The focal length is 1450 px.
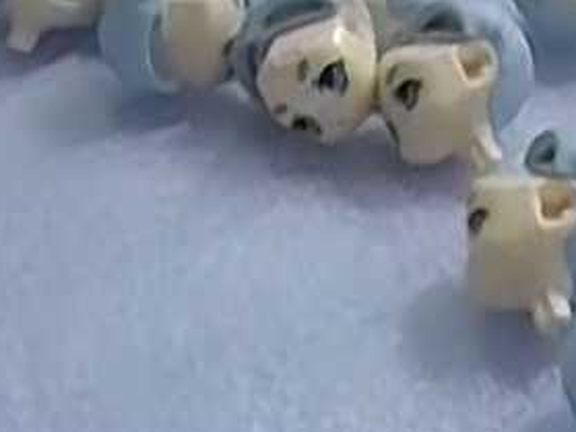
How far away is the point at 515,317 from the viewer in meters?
0.20

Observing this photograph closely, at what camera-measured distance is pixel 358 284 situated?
8.45 inches

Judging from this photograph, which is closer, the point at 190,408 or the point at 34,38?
the point at 190,408

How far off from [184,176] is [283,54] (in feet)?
0.09

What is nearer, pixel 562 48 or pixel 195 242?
pixel 195 242

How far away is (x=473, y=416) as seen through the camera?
0.633ft

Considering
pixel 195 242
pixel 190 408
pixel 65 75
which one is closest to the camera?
pixel 190 408

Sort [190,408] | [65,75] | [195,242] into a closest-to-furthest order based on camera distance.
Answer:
[190,408], [195,242], [65,75]

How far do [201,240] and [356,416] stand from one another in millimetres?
46

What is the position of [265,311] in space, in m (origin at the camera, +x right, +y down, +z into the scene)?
(-0.003, 0.014, 0.208)

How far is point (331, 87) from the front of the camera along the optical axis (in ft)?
0.78

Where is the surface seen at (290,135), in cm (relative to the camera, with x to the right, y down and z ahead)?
(0.0, -1.3, 24.4)

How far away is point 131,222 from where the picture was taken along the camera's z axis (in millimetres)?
227

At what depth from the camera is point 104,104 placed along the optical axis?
261mm

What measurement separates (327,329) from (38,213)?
0.06 meters

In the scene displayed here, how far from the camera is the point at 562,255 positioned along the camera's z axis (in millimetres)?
198

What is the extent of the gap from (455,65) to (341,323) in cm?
4.9

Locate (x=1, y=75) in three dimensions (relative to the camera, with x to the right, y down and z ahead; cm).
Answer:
(-5.4, -2.6, 27.5)

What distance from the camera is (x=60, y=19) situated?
27.4cm

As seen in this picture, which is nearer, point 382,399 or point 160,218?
point 382,399

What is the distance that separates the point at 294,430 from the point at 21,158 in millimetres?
88

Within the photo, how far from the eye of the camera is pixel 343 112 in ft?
0.79

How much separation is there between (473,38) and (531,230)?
4.6cm
